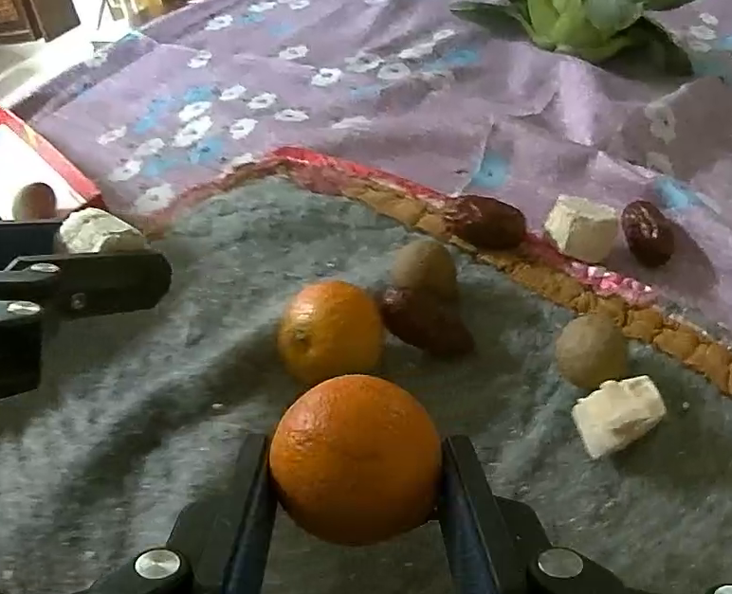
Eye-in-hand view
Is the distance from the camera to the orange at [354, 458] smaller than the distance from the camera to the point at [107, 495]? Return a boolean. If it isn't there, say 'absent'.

True

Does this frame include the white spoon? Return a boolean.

False

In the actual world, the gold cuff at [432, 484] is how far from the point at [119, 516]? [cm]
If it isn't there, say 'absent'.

absent

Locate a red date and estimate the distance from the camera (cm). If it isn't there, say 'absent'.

[427, 321], 18.1 centimetres

